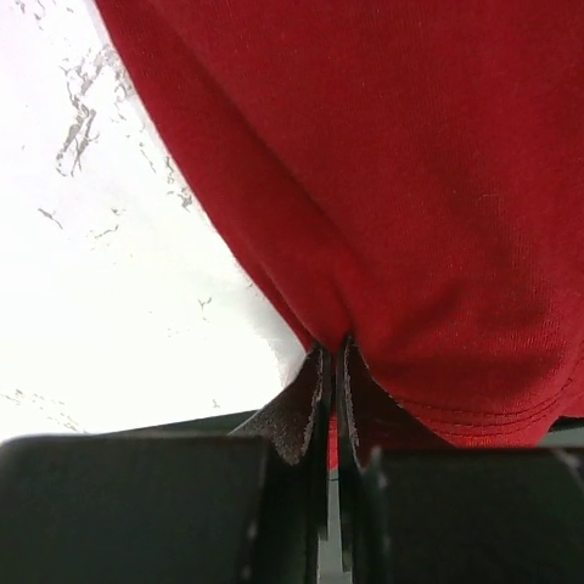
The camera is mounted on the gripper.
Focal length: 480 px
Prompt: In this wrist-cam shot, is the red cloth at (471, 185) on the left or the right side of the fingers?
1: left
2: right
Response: 2

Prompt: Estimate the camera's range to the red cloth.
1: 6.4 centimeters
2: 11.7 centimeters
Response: 2

